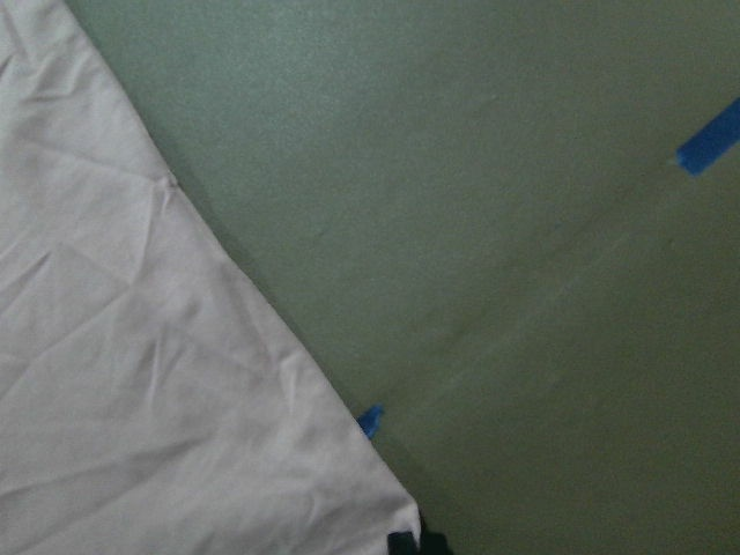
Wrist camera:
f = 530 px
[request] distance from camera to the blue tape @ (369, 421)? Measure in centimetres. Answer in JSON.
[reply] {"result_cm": 16.3}
